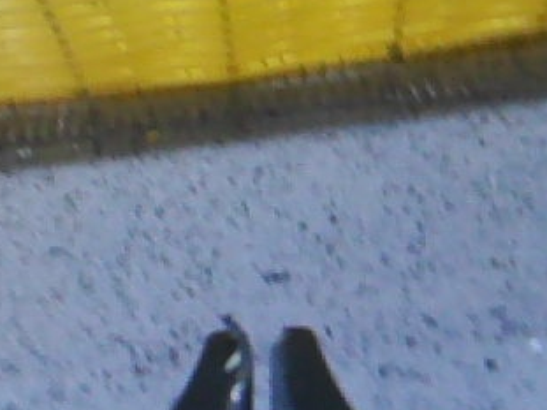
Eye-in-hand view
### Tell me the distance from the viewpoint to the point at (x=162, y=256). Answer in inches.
8.0 inches.

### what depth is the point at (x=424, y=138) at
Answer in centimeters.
23.1 centimeters.

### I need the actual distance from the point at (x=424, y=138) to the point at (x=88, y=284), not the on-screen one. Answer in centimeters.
9.6 centimeters.

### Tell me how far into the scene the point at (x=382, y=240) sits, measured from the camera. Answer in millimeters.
201 millimeters.

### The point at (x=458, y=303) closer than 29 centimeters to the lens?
Yes.

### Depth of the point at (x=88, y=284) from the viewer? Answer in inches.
7.8 inches.

